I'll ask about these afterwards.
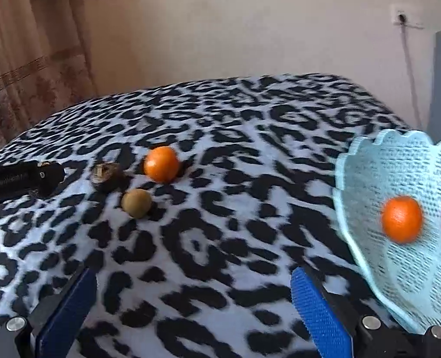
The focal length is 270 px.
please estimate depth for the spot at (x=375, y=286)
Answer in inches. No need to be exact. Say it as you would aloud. Four inches.
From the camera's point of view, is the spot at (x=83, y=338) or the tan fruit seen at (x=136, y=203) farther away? The tan fruit seen at (x=136, y=203).
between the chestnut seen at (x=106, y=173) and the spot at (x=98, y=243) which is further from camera The chestnut seen at (x=106, y=173).
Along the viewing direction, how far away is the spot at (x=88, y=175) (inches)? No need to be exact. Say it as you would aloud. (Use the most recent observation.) Twelve inches.
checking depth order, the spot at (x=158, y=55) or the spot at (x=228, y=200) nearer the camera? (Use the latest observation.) The spot at (x=228, y=200).
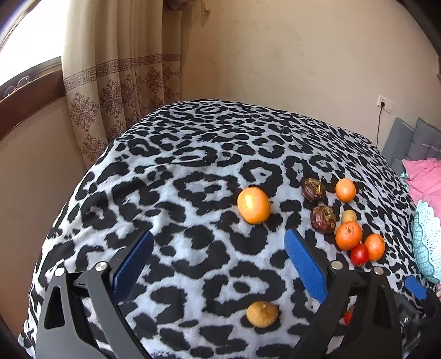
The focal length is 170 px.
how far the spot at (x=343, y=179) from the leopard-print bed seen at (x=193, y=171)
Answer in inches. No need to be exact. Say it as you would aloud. Ten inches.
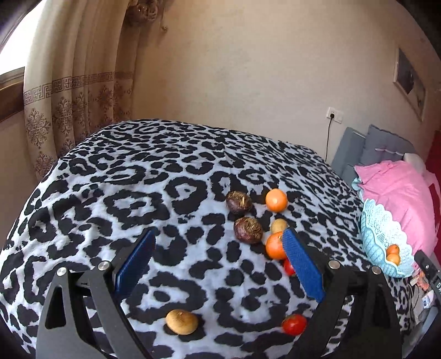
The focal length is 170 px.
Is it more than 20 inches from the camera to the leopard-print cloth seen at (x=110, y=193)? Nope.
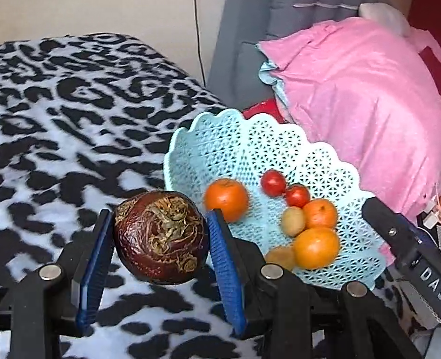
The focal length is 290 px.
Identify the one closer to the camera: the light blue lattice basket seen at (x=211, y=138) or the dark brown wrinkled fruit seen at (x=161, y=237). The dark brown wrinkled fruit.
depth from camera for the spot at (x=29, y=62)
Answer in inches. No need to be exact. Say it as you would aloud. Thirteen inches.
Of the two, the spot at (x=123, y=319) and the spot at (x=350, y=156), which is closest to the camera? The spot at (x=123, y=319).
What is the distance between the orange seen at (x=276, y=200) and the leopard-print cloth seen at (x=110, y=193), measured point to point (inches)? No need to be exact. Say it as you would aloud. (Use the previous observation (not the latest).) Ten inches.
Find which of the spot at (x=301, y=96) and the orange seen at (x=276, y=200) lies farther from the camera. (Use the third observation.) The spot at (x=301, y=96).
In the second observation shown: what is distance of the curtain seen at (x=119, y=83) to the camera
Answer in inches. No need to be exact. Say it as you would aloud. Seventeen inches.
